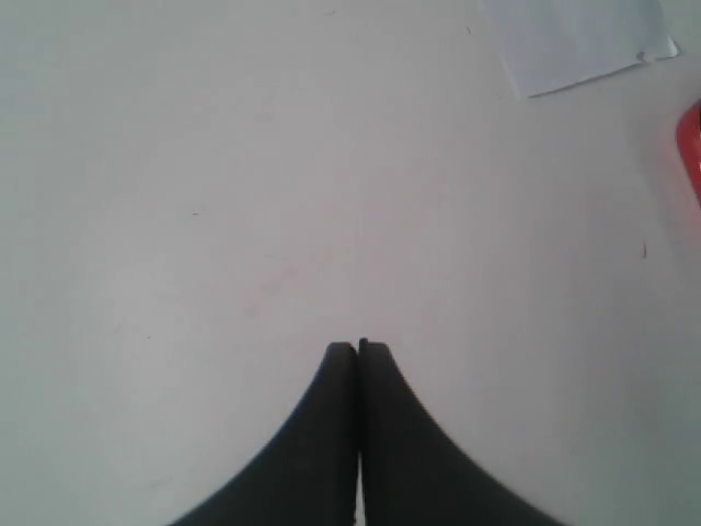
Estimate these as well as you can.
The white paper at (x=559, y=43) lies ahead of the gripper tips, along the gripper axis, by 10.6 inches.
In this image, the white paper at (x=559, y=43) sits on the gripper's right.
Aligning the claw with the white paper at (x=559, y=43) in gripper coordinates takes 5.2 inches right and 2.6 inches up.
